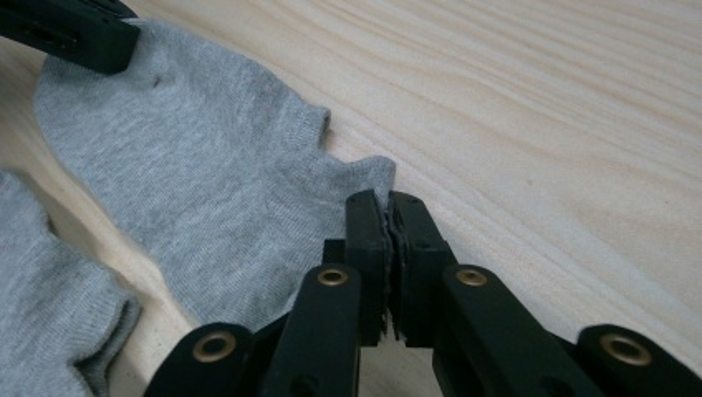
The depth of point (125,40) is 13.6 centimeters.
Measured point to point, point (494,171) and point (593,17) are 8.9 centimeters apart.
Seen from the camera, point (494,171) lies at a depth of 12.4 centimeters.
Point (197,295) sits 9.5 centimeters from the camera.
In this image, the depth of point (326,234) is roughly 10.1 centimeters.
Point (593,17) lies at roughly 14.9 centimeters from the camera.
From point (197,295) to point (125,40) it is 10.5 centimeters.
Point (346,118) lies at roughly 13.9 centimeters from the camera.
